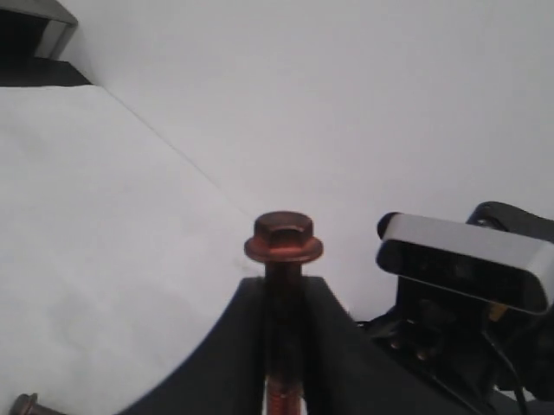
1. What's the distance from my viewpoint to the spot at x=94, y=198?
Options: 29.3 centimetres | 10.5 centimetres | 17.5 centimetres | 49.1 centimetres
49.1 centimetres
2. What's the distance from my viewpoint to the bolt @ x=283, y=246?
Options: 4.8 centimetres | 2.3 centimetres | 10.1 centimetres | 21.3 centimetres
10.1 centimetres
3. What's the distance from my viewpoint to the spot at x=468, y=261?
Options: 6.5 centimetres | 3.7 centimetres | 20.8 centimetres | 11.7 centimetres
20.8 centimetres
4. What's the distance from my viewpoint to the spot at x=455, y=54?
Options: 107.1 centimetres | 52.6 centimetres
52.6 centimetres
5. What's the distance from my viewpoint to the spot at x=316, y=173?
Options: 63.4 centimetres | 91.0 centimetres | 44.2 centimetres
63.4 centimetres
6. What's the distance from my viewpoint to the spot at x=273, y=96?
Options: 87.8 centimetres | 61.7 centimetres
61.7 centimetres
